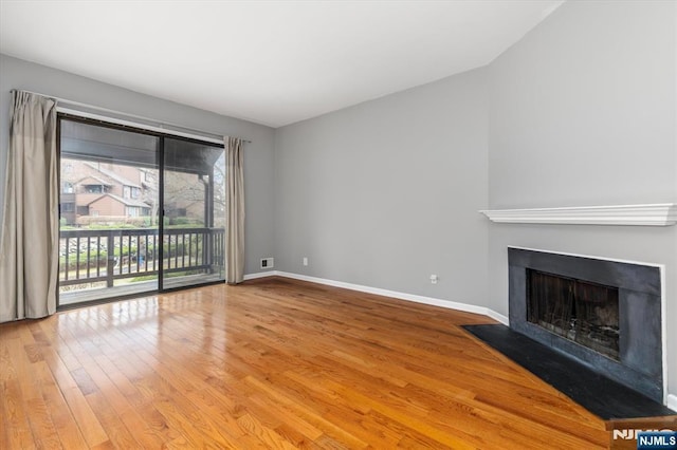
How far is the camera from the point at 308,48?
9.41ft

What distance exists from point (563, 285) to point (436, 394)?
1.45 meters

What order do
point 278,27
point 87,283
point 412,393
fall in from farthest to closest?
point 87,283, point 278,27, point 412,393

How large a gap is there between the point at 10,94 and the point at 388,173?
4.11 metres

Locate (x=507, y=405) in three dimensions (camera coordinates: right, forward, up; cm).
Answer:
(93, 166, -100)

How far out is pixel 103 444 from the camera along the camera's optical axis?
4.44ft

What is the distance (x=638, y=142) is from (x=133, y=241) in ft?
16.9

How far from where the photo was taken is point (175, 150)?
4270 mm

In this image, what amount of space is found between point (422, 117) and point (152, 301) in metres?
4.02

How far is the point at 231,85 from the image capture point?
144 inches

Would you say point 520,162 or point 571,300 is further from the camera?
point 520,162

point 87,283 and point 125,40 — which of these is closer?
point 125,40

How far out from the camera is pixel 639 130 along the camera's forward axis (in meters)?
1.84

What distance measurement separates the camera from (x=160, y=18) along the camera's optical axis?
2432 millimetres

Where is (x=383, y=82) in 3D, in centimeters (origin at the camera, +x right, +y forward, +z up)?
(54, 360, 171)

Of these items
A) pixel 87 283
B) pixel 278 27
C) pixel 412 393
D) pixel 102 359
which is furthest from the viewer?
pixel 87 283

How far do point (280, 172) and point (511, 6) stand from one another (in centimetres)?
395

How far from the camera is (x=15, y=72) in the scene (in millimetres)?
3023

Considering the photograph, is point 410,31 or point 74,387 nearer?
point 74,387

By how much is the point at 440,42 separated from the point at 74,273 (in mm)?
4806

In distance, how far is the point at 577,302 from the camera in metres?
2.26

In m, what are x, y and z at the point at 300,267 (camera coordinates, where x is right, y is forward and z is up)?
(-0.64, 5.09, -0.73)

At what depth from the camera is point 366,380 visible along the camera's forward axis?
1905 mm
